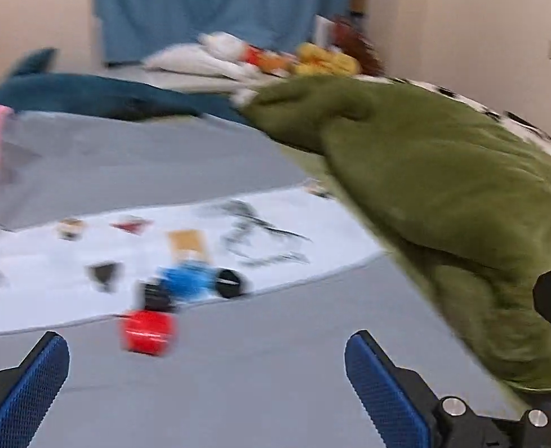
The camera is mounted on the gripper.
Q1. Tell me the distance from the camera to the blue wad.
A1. Roughly 55.9 centimeters

